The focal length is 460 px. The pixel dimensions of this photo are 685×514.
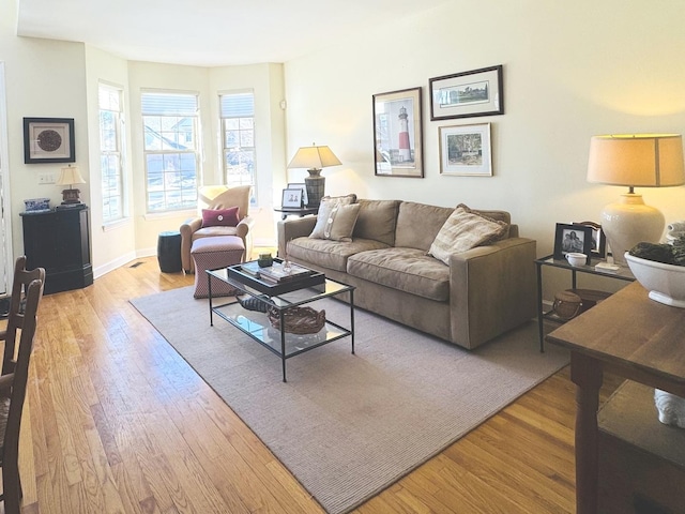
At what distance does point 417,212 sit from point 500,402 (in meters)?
2.08

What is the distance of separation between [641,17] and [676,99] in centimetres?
56

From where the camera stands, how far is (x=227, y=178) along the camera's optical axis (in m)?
6.71

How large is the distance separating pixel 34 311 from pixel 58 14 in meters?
3.69

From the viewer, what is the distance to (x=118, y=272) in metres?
5.56

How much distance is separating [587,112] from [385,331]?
2.09 metres

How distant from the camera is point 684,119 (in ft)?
9.08

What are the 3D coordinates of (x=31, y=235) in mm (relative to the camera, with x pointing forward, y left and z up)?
(4523, 3049, 215)

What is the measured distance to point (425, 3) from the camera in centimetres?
396

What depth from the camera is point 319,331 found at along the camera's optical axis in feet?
10.1

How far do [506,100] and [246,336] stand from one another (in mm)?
2725

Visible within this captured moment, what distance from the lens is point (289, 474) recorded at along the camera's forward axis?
193 cm

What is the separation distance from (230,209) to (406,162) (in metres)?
2.24

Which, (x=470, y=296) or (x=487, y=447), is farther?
(x=470, y=296)

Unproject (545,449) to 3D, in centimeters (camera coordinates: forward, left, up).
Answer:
(204, -90, -85)

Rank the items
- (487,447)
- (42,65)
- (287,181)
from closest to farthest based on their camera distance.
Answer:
(487,447) < (42,65) < (287,181)

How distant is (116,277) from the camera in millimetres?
5320

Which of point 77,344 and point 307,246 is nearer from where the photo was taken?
point 77,344

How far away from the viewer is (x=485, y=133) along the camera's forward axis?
12.5 ft

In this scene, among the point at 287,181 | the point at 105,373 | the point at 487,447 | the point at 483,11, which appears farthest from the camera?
the point at 287,181

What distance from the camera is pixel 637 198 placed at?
2.73m

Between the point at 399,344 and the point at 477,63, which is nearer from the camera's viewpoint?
the point at 399,344

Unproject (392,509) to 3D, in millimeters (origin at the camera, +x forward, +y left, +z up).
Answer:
(1733, -187, -947)
